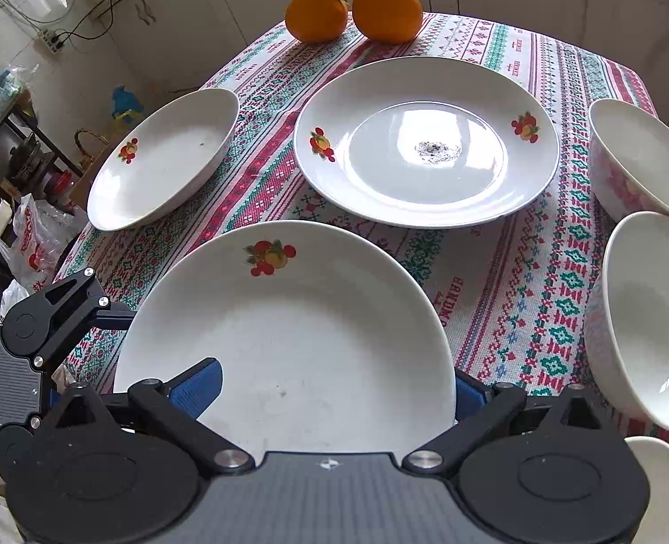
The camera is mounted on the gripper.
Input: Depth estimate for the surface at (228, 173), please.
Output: 269mm
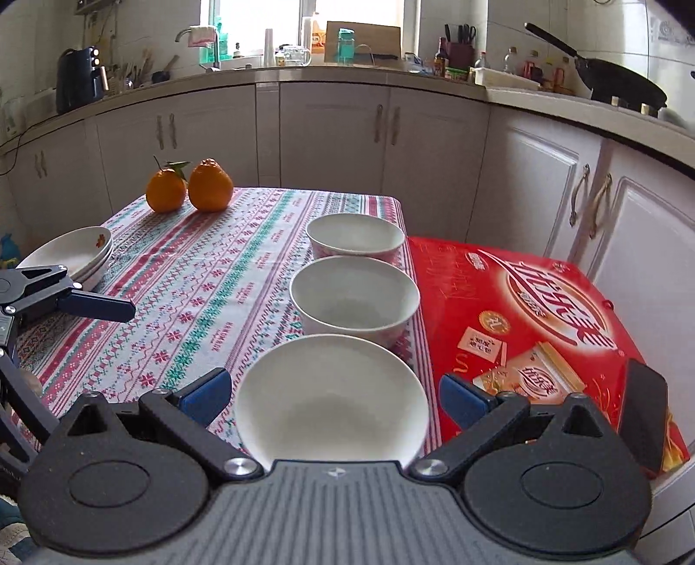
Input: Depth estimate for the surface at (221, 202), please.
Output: 528mm
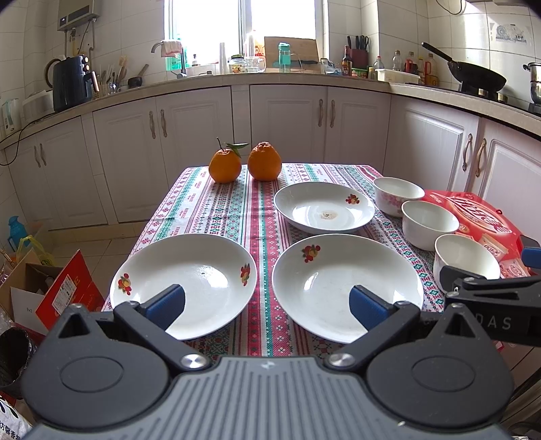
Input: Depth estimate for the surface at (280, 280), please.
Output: 289mm
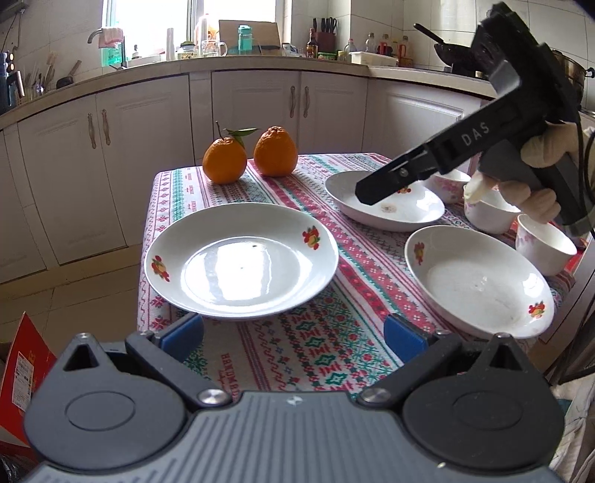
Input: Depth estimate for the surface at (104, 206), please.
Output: 958mm
